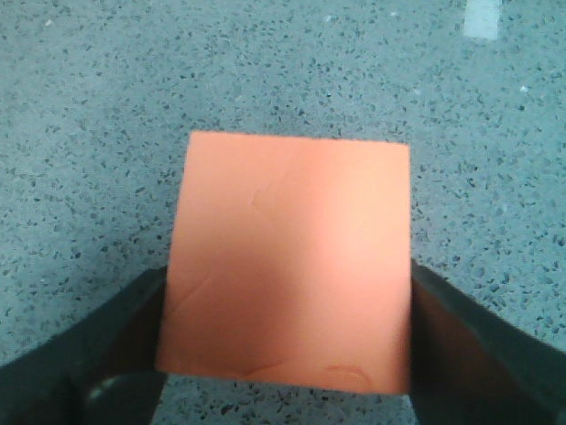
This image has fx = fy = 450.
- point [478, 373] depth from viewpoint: 0.078 m
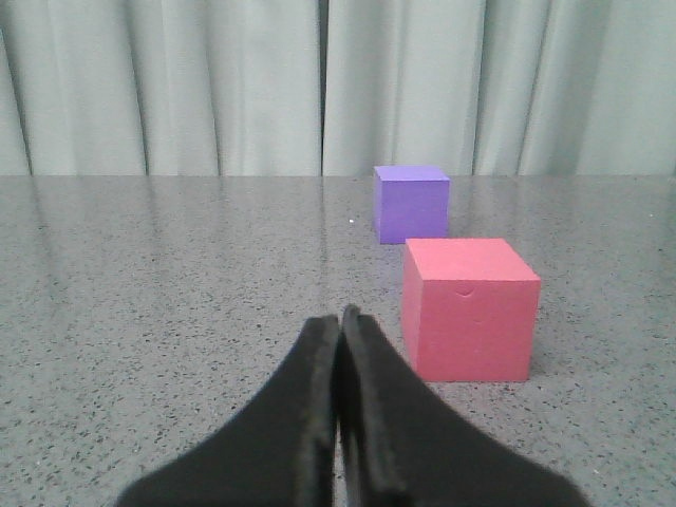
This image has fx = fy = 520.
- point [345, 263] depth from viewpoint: 0.432 m
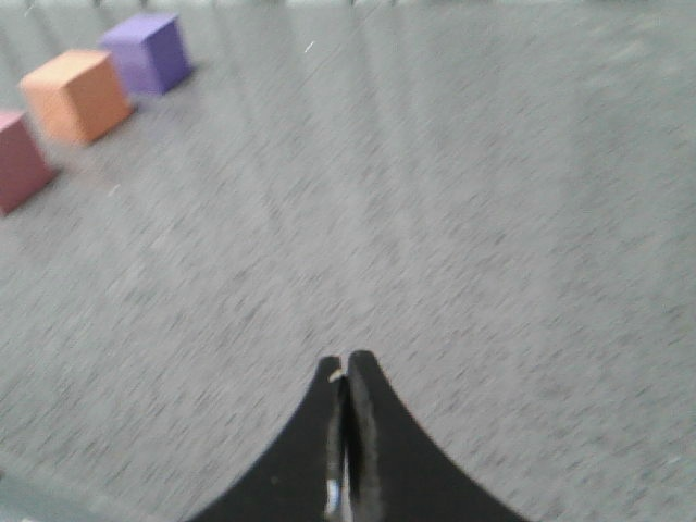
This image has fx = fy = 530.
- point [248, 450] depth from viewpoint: 0.256 m
